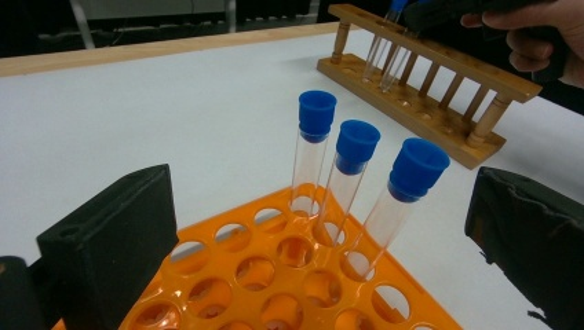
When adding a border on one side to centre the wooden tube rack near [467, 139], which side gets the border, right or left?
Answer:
right
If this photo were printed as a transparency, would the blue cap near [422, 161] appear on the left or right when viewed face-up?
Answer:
right
